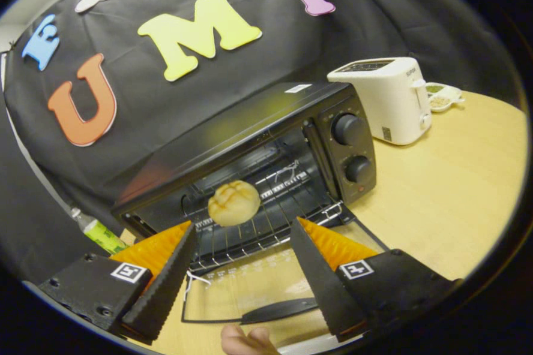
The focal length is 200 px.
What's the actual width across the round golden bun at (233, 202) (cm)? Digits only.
6.6
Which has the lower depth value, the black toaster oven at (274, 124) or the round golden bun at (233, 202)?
black toaster oven
